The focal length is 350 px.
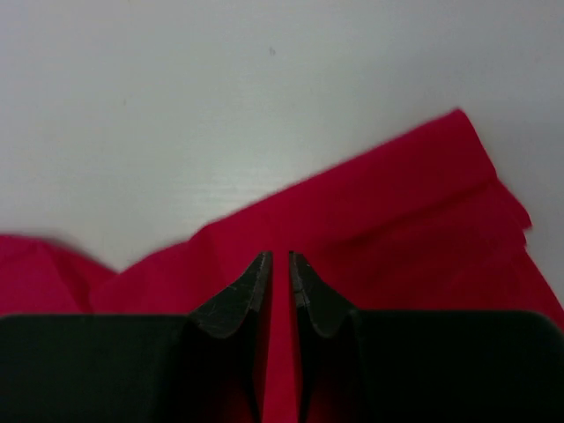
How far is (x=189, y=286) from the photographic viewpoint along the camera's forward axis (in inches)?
7.85

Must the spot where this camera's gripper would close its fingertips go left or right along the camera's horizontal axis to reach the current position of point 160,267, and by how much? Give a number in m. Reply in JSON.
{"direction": "left", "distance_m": 0.070}

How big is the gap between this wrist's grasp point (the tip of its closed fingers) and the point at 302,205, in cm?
4.8

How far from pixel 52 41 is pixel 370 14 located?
199 millimetres

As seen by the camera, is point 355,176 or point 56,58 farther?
point 56,58

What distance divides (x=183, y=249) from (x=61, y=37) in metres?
0.159

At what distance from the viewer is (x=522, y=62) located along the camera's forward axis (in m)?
0.166

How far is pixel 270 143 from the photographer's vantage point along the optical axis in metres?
0.195

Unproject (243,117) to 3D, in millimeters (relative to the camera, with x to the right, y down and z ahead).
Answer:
(-20, -52, 197)

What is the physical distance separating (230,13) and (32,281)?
0.687 ft

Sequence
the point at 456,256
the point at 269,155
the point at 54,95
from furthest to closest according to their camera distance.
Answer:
the point at 54,95 → the point at 269,155 → the point at 456,256

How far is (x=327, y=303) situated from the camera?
0.283 ft

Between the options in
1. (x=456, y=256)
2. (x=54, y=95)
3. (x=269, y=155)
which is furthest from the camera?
(x=54, y=95)

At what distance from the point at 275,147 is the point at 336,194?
4.3 centimetres

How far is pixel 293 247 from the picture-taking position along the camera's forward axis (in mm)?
189

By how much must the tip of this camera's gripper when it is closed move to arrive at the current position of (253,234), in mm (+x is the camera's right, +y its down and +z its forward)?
(-14, -7, 46)

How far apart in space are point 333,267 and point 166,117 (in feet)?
0.427

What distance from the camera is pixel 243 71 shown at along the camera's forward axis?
0.196 metres

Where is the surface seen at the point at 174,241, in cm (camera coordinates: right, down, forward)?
(-6.2, 1.9, 20.8)

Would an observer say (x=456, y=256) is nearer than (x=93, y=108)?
Yes

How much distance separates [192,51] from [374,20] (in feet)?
0.336

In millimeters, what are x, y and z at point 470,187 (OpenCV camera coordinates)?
(94, -11, 170)

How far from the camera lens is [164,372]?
0.110 feet

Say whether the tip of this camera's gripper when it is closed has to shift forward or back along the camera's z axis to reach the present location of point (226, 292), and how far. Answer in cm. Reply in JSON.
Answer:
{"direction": "back", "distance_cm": 5.2}

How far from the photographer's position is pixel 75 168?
0.222 metres

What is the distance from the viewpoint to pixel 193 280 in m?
0.200
